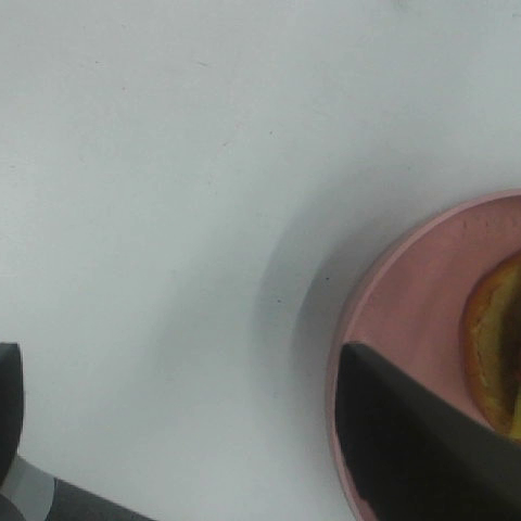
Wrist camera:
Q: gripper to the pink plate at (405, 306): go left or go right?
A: right
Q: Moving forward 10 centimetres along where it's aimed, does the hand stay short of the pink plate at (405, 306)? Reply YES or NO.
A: YES
